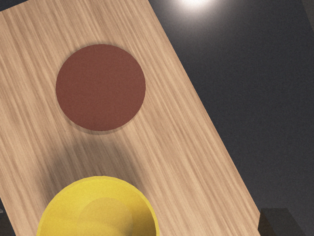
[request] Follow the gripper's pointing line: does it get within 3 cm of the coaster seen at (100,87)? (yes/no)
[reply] no
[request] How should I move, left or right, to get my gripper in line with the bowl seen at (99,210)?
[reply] Left, judging by the image.
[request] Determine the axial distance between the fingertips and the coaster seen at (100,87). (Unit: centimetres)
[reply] Something like 19.4 cm.
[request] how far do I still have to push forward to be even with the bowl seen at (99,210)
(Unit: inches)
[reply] Approx. 5.1 in.
